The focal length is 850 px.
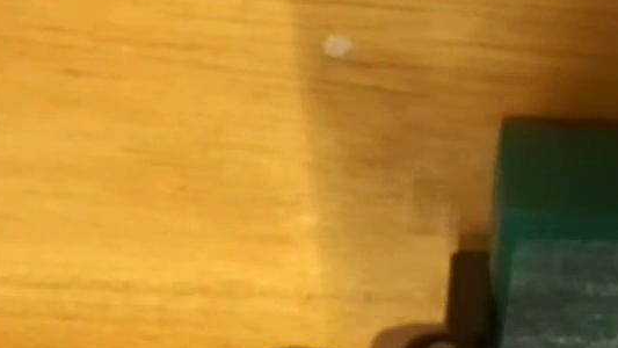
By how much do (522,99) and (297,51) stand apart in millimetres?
41

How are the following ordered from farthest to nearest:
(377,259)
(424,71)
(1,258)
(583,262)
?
(1,258), (377,259), (424,71), (583,262)

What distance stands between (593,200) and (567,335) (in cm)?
2.3

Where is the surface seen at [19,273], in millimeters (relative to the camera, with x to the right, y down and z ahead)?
(-65, 23, 206)

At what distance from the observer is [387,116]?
0.160 metres

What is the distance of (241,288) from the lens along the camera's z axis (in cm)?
19.1

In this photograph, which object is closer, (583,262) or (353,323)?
(583,262)

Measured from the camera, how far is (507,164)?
139 mm

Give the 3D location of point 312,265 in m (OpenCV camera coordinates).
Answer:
(0.001, 0.020, 0.183)

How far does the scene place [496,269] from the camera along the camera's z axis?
134mm

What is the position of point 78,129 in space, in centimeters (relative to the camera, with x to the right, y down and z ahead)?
(-4.5, -0.8, 18.0)

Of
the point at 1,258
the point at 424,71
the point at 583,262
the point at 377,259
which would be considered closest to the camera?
the point at 583,262

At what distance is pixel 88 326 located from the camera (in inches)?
8.27

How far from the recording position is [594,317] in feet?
0.428

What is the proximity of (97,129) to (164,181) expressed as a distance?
0.052 feet

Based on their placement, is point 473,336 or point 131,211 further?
point 131,211

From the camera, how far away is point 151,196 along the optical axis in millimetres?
184

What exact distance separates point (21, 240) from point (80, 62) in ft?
0.167

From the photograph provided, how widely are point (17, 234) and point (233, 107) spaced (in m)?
0.064

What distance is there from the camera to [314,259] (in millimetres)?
182

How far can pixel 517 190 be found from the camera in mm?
132
